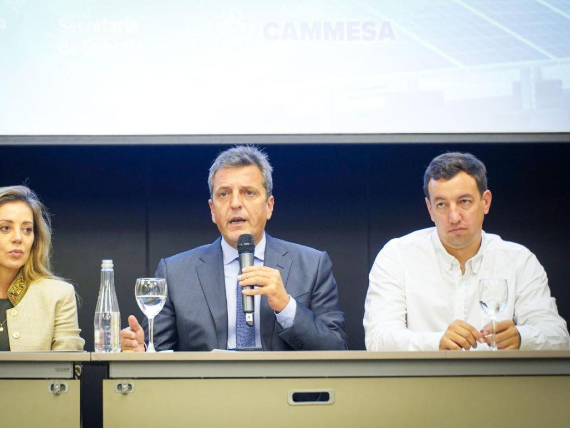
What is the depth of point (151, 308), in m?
3.775
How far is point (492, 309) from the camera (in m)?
3.702
